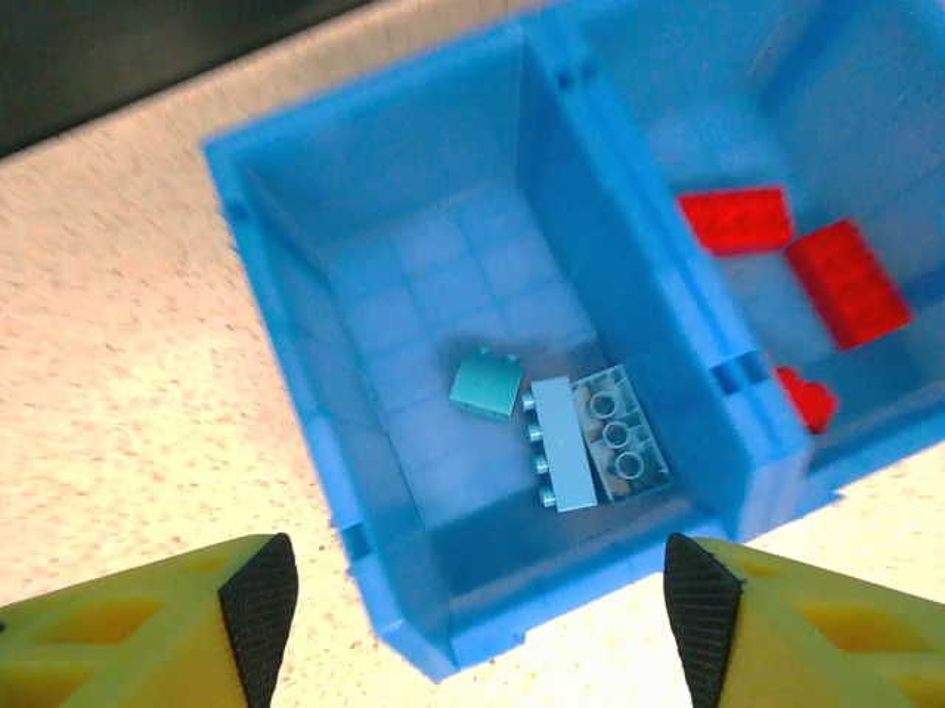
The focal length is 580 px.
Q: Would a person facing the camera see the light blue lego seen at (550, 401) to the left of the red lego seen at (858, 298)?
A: no
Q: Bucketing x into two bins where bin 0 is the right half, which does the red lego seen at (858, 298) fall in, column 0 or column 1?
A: column 0
